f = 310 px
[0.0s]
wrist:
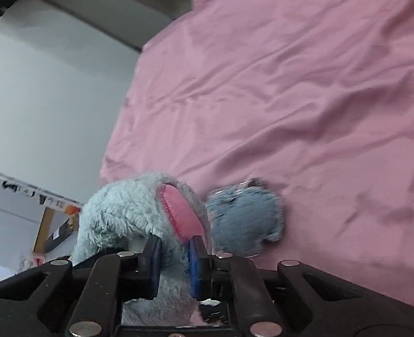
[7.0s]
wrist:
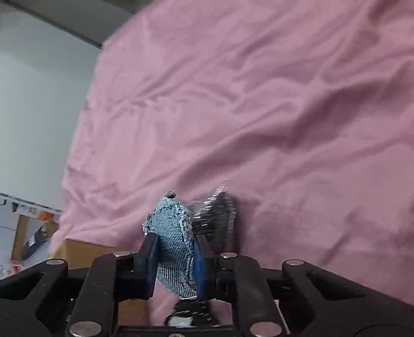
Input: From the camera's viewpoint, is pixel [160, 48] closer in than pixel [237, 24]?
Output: No
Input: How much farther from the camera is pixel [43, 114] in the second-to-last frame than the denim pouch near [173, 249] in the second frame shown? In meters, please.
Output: 1.22
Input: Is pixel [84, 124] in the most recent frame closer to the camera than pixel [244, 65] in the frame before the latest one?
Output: No
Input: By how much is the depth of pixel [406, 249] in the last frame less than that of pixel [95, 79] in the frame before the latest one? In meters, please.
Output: 1.37
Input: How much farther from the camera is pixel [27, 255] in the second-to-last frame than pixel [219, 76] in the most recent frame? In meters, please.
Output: 1.83
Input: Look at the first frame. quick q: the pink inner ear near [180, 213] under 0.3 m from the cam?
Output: Yes
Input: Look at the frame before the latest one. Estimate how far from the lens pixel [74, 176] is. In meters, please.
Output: 1.46
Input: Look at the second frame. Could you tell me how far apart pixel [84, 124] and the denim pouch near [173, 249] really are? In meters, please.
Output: 0.50
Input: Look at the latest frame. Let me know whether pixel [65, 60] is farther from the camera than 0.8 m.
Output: Yes
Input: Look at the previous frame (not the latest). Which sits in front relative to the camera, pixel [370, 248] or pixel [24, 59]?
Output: pixel [370, 248]
